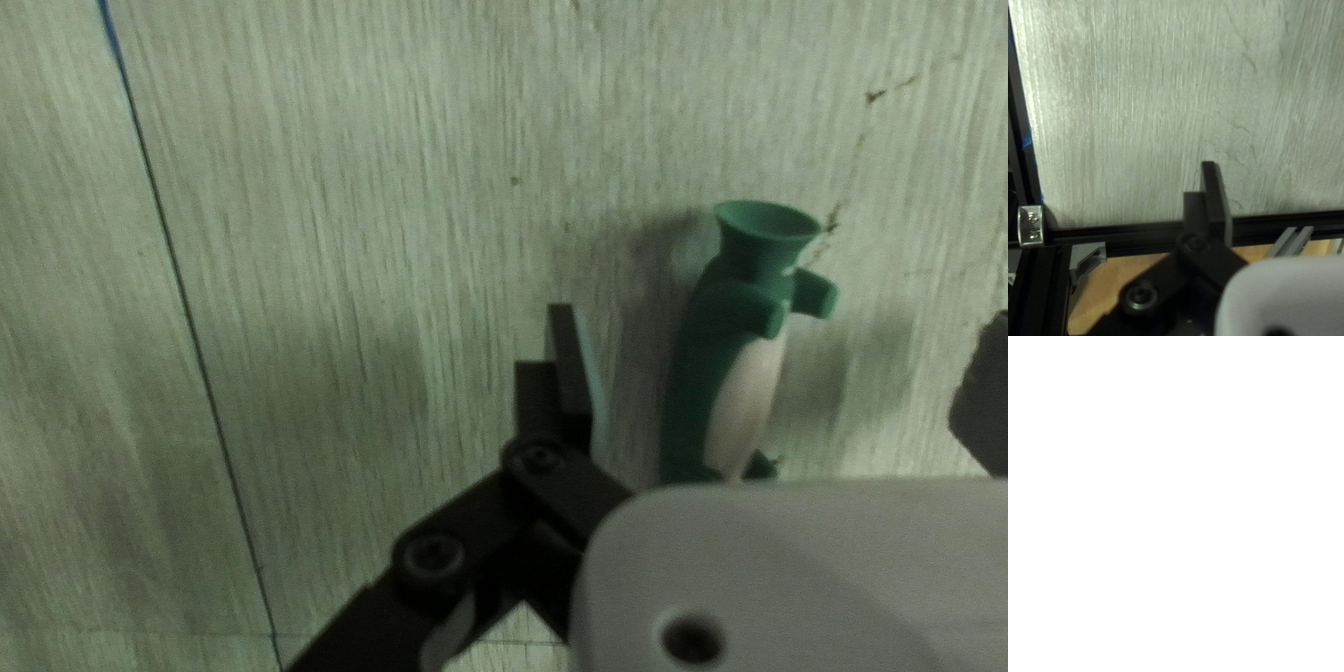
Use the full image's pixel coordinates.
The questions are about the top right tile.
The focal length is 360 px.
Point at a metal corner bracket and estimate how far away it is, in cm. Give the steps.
Pixel: (1031, 225)
Edges: (1029, 205), (1031, 247)
Size in the image = √((1031 - 1029)² + (247 - 205)²) = 42 px
Real size ≈ 3.5 cm
Depth = focal length · real size / size in the image = 360 · 3.5 / 42 = 30.0 cm
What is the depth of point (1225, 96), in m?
0.280
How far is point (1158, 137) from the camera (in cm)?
28.8
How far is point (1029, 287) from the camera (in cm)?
27.2
